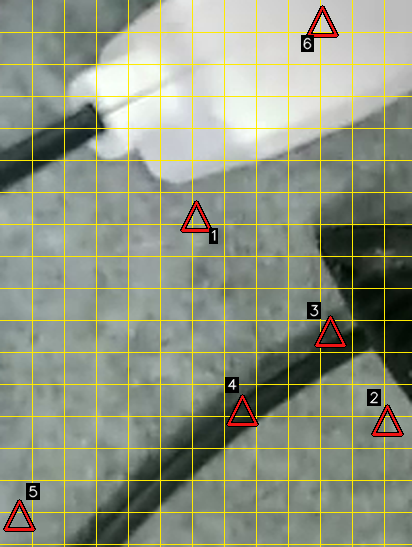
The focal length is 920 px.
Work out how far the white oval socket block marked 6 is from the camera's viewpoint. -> 98 mm.
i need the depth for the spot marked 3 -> 126 mm.
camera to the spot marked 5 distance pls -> 110 mm.
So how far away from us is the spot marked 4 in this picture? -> 119 mm.
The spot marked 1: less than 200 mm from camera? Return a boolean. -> True
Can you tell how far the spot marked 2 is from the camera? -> 130 mm.
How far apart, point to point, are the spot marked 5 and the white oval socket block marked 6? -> 65 mm.
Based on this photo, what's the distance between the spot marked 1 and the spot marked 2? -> 40 mm.
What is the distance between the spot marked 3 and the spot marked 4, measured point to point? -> 17 mm.
